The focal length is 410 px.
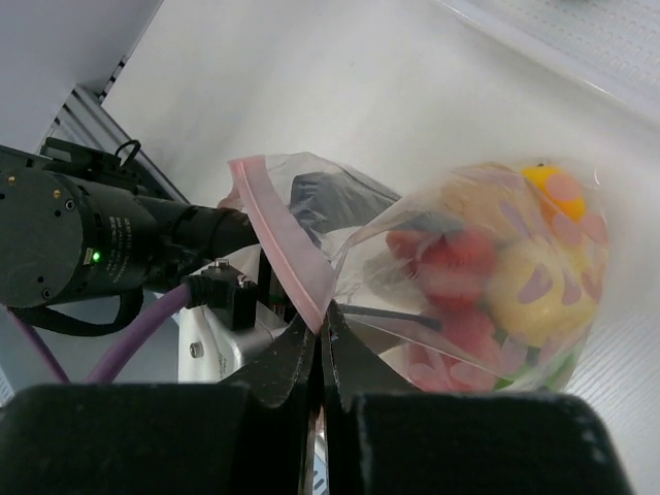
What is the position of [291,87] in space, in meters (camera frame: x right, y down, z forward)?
(-0.049, -0.208, 0.512)

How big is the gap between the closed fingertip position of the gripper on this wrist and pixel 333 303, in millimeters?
13

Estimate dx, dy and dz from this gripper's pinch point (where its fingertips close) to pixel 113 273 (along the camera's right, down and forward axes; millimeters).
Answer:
(-90, -10, 25)

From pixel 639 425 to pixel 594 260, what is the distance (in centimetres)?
14.6

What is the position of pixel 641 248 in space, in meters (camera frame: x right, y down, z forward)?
(0.274, -0.003, 0.350)

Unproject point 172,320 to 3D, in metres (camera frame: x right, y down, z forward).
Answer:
(-0.219, 0.096, 0.561)

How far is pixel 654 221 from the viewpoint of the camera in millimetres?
348

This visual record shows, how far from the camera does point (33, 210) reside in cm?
15.6

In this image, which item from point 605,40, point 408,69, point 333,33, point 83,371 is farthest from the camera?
point 83,371

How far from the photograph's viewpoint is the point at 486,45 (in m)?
0.418

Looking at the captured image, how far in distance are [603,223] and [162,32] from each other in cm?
64.8

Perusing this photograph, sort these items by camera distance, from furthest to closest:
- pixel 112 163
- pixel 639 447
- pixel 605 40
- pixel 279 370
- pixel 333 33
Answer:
pixel 333 33 > pixel 605 40 > pixel 639 447 > pixel 112 163 > pixel 279 370

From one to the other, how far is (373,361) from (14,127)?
0.828 meters

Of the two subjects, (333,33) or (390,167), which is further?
(333,33)

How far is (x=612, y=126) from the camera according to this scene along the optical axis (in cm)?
36.6

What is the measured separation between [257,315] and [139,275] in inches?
3.28

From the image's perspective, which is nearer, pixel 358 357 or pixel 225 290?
pixel 358 357

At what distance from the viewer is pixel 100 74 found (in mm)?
709

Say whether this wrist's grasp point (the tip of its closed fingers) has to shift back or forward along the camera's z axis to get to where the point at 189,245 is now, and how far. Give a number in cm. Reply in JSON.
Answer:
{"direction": "forward", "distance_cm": 6.8}

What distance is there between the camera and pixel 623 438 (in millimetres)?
345

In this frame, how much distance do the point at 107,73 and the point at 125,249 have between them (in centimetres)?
69.6

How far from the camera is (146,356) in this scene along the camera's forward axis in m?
0.575

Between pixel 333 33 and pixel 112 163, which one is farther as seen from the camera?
pixel 333 33

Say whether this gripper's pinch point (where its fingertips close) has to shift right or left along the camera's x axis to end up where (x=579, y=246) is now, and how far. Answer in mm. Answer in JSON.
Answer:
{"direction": "right", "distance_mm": 217}

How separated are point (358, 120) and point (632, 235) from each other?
29.7cm

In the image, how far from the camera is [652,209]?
35.0 cm

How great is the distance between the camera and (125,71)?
2.123 ft
